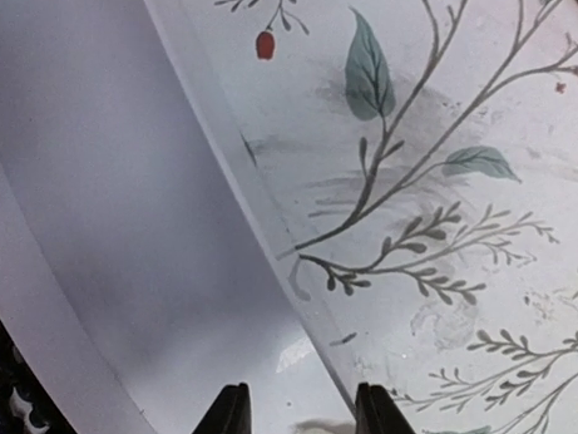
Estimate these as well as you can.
1. Looking at this photo, what's the depth of the spot at pixel column 69, row 242? Tell me briefly.
13 cm, roughly.
2. Compute the depth of the spot at pixel column 440, row 13 in camera coordinates. Answer in a sentence.
I'd estimate 11 cm.
3. What is the direct line distance between the spot at pixel column 525, row 334 and the spot at pixel column 478, row 343? Tell me briefly.
About 2 cm, straight-line.
